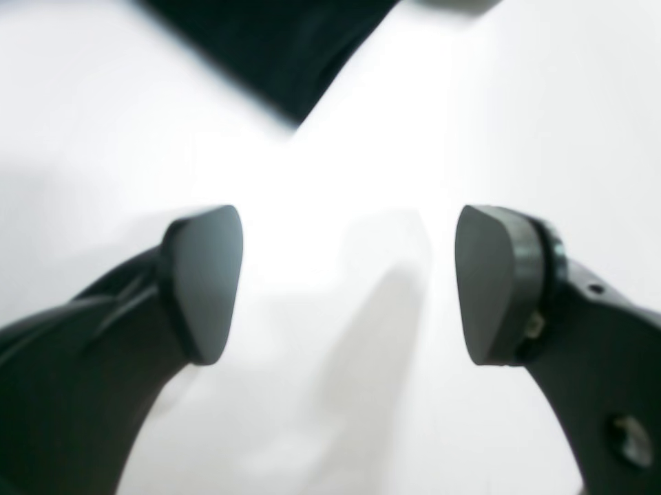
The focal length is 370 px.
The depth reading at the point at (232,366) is 12.7 cm.
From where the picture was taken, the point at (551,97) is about 14.2 cm away.
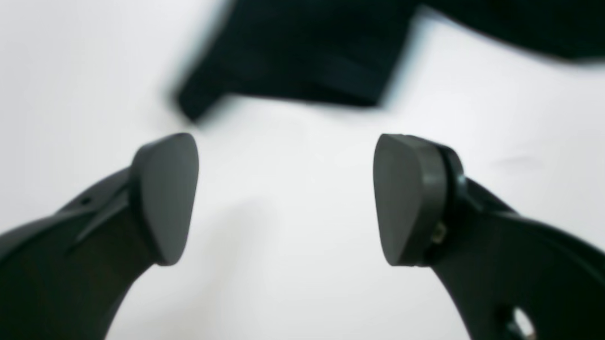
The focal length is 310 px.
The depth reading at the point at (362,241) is 19.0 cm.
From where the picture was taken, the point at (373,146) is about 18.3 cm away.
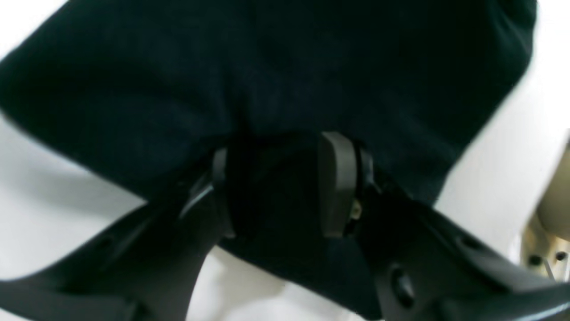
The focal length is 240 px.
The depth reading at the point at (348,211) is 8.7 cm.
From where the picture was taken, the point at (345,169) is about 8.3 cm away.
